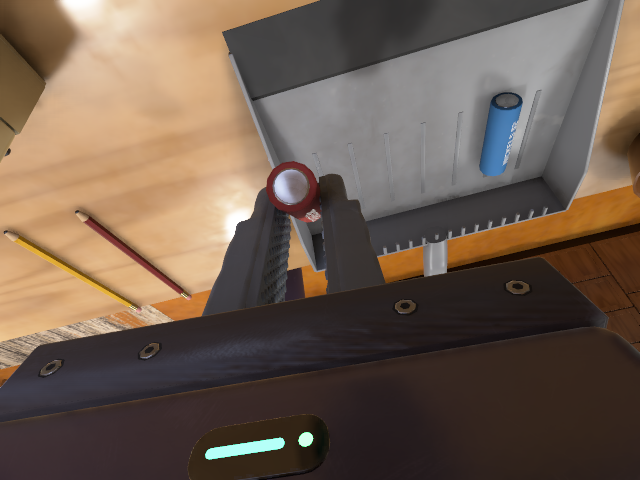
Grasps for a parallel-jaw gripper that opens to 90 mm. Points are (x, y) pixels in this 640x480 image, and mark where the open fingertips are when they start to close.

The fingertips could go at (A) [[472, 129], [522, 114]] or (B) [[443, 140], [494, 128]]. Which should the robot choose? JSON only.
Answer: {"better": "A", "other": "finger_hits_object"}

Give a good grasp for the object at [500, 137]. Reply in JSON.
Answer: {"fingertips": [[469, 140], [519, 127]]}

